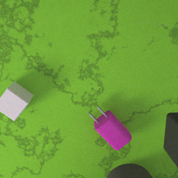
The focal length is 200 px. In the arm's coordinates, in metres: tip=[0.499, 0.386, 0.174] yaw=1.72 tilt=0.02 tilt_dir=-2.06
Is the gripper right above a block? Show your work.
Block: at (14, 101)
Going straight down, the gripper lands at: (73, 71)
Offset right in the image ≈ -0.065 m
Offset up in the image ≈ -0.025 m
Image right, in the arm's axes = (cos(yaw), sin(yaw)) = (cos(1.72), sin(1.72)) = (-0.149, 0.989)
Image up, in the arm's axes = (-sin(yaw), cos(yaw)) = (-0.989, -0.149)
Move = offset right · image right + offset up · image up = -0.065 · (-0.149, 0.989) + (-0.025) · (-0.989, -0.149) = (0.034, -0.061) m
Target = tip + move = (0.499, 0.386) + (0.034, -0.061) = (0.533, 0.325) m
Distance to move = √(0.034² + (-0.061)²) = 0.070 m
Lined up (within 0.02 m)? 0.070 ≥ 0.02, so no
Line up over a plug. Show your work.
Plug: at (111, 129)
Going straight down, the gripper lands at: (73, 71)
Offset right in the image ≈ 0.041 m
Offset up in the image ≈ -0.064 m
Image right, in the arm's axes = (cos(yaw), sin(yaw)) = (cos(1.72), sin(1.72)) = (-0.149, 0.989)
Image up, in the arm's axes = (-sin(yaw), cos(yaw)) = (-0.989, -0.149)
Move = offset right · image right + offset up · image up = 0.041 · (-0.149, 0.989) + (-0.064) · (-0.989, -0.149) = (0.057, 0.050) m
Target = tip + move = (0.499, 0.386) + (0.057, 0.050) = (0.556, 0.436) m
Distance to move = √(0.057² + 0.050²) = 0.076 m
Already lined up (within 0.02 m)? 0.076 ≥ 0.02, so no
